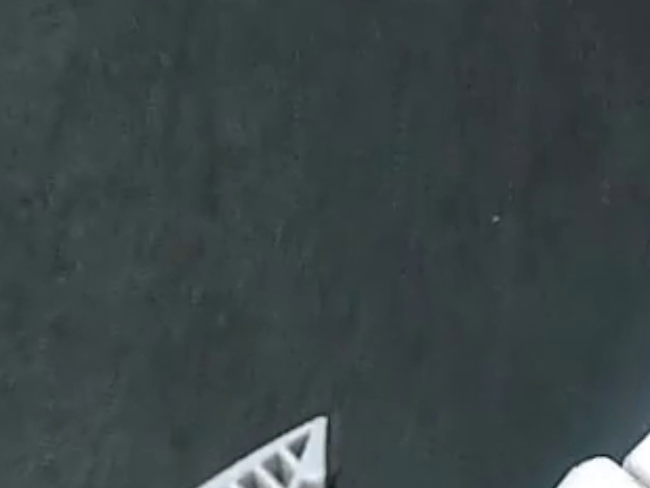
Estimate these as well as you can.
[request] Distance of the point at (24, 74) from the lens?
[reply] The point at (24, 74) has a depth from the camera of 8.8 inches.
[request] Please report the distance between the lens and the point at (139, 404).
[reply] The distance between the camera and the point at (139, 404) comes out to 7.7 inches.
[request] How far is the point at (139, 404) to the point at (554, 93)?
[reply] In the real scene, the point at (139, 404) and the point at (554, 93) are separated by 4.5 inches, point to point.
